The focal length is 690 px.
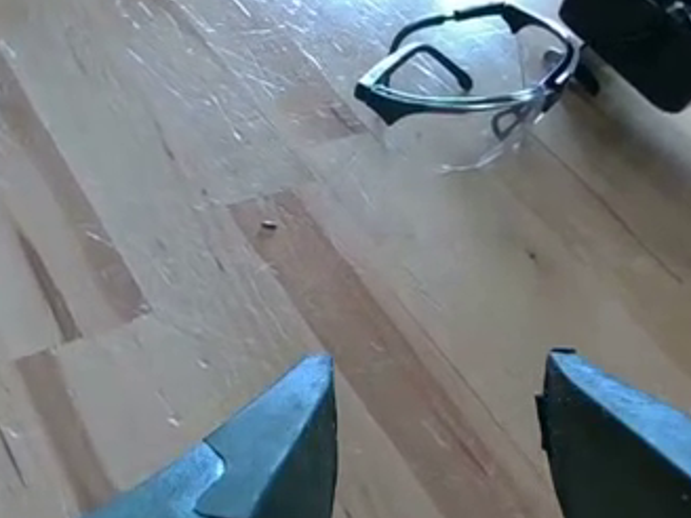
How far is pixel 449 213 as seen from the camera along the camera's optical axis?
0.975ft

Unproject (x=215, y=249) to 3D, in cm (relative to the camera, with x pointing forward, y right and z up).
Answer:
(24.9, -4.6, 0.3)

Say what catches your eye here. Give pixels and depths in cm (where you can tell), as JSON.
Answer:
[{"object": "glasses", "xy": [464, 74]}, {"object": "table", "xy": [11, 201], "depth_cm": 23.9}]

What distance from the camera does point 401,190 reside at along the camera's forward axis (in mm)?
298

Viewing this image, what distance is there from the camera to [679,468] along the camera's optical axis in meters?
0.065

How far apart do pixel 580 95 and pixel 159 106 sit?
0.245 m

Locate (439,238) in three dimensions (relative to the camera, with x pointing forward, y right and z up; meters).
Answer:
(0.285, 0.040, 0.008)

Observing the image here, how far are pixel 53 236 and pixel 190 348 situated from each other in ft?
0.204

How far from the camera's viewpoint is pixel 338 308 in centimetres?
24.7

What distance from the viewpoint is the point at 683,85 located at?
1.012 ft

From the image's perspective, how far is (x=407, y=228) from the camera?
0.932 feet

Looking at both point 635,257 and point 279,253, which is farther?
point 635,257

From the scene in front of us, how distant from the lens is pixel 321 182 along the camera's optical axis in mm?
288

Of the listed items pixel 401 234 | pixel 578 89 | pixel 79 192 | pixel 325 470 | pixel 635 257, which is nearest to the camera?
pixel 325 470

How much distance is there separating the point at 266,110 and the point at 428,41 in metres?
0.129

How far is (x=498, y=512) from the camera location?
8.30 inches

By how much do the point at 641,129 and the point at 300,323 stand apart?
0.866 feet

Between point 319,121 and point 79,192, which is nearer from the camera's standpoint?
point 79,192
